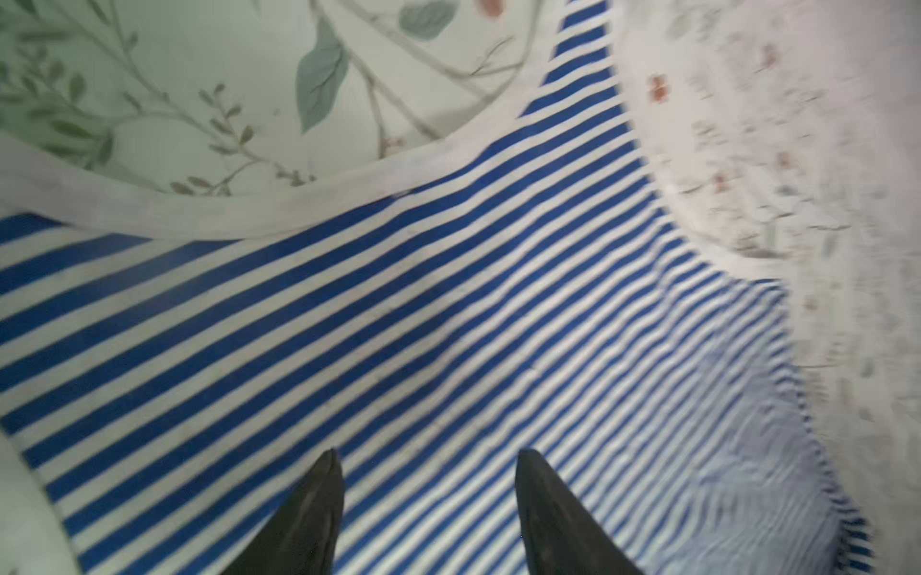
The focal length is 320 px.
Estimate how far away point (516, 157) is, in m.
0.144
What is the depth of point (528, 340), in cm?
14.1
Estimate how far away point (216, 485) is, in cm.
9.6
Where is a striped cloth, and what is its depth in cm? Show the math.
Location: (506, 310)
Edges: (69, 534), (738, 279)
Apparent size = √((738 - 69)² + (534 - 279)²) = 716 px
Physical size ≈ 31.6 cm
Depth = focal length · physical size / apparent size = 320 · 31.6 / 716 = 14.1 cm
